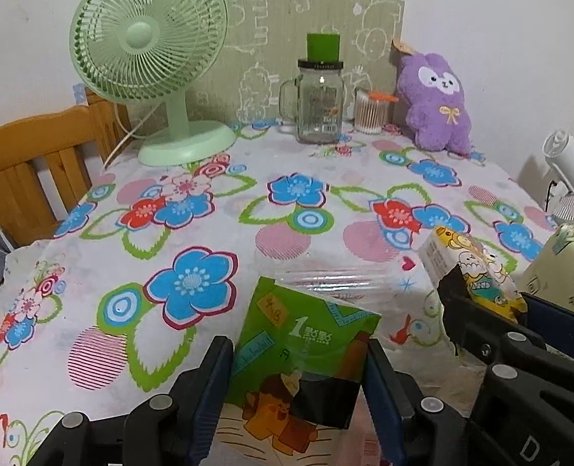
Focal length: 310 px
The spot at pixel [171, 139] sits 48 centimetres from the camera.
Along the camera's viewing axis, the floral tabletop at pixel [210, 213] is 34 centimetres out.
The spot at pixel [227, 394] has a depth from the camera of 10 centimetres.
